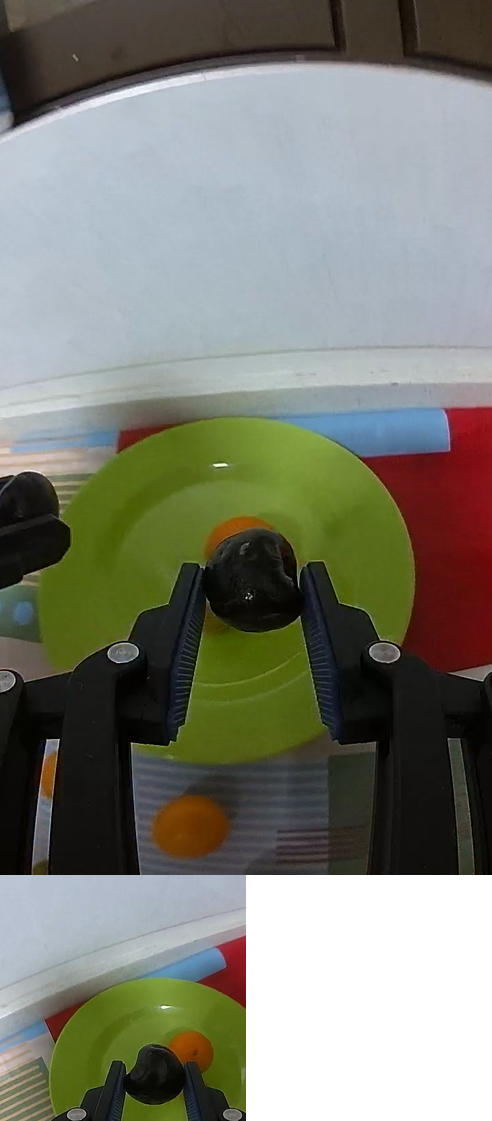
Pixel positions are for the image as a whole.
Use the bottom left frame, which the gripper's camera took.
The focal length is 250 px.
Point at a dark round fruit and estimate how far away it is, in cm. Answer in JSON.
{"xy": [155, 1081], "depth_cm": 10.5}
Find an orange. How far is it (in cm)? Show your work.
Pixel: (194, 1050)
Edge pixels: (176, 1034), (210, 1065)
Span in the image = sqrt((210 - 176)^2 + (1065 - 1034)^2) = 46 px
Physical span ≈ 4.2 cm
Depth = focal length * physical span / span in the image = 250 * 4.2 / 46 = 22.8 cm
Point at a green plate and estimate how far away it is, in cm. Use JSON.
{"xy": [92, 1038], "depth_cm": 23.1}
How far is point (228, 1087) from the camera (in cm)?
22.1
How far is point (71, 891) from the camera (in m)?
0.180
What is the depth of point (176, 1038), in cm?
21.6
